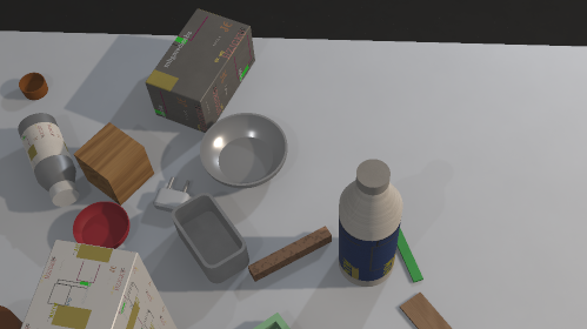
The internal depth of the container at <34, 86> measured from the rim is 1.4 centimeters.
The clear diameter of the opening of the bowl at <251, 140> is 9.6 centimeters.
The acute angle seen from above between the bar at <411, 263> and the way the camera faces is 14 deg.
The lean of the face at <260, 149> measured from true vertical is 90 deg.
